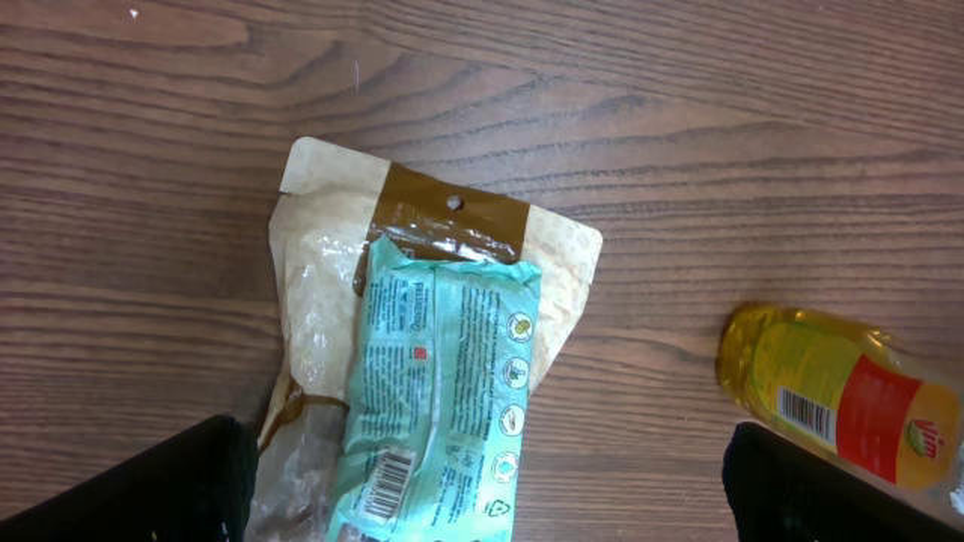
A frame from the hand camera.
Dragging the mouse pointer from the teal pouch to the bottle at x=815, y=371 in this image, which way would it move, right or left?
right
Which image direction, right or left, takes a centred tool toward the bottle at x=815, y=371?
right
